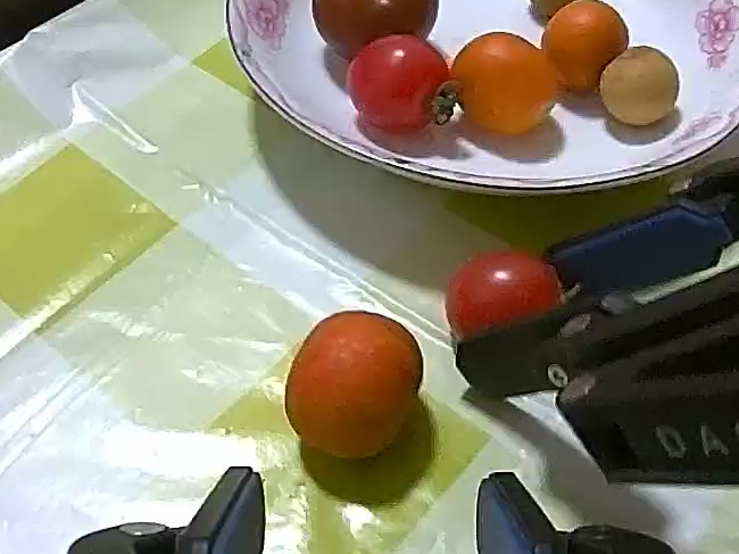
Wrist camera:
For the white floral plate at pixel [736, 39] and the orange-red tomato at pixel [355, 382], which is farther from the camera?
A. the orange-red tomato
B. the white floral plate
B
How much is the distance from the red cherry tomato at pixel [499, 291] to the orange-red tomato at pixel [355, 382]?
A. 46 mm
B. 70 mm
A
Depth reading at the red cherry tomato at pixel [499, 291]?
A. 417 mm
B. 206 mm
C. 51 mm
D. 102 mm
B
